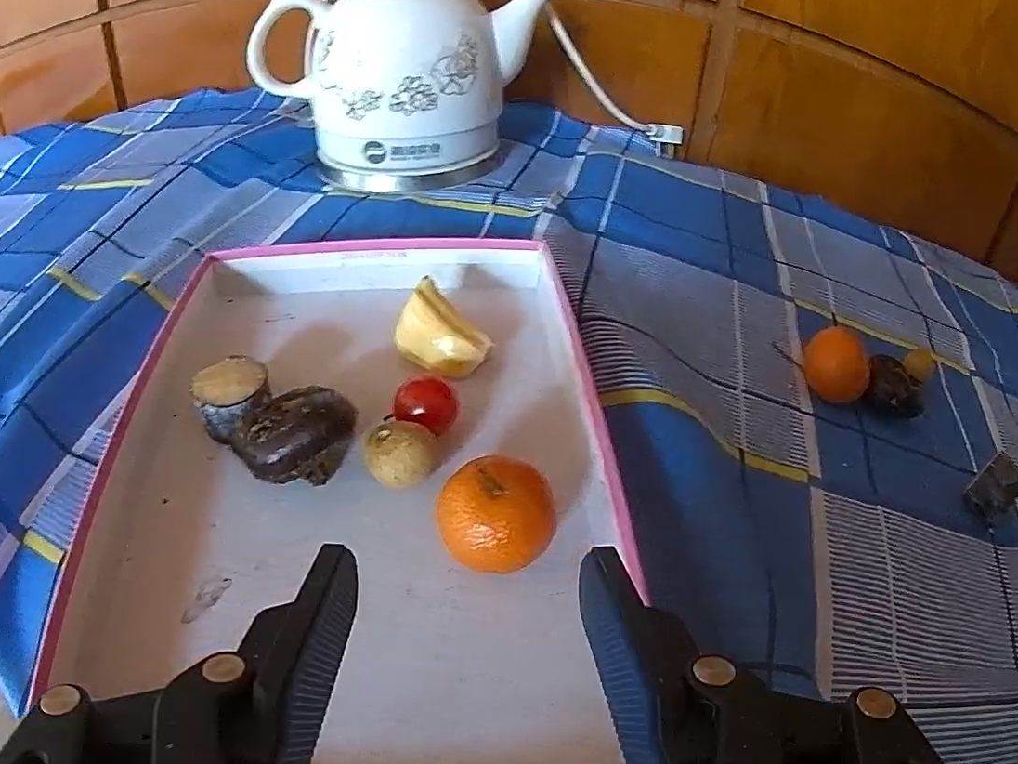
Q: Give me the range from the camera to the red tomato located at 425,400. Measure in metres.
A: 0.224 metres.
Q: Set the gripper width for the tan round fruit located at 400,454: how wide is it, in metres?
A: 0.027 metres.
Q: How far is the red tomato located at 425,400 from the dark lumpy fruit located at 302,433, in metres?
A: 0.052 metres.
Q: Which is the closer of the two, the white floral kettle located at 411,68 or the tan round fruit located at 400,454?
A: The tan round fruit.
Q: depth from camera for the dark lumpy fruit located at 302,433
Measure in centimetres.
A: 19.6 centimetres.
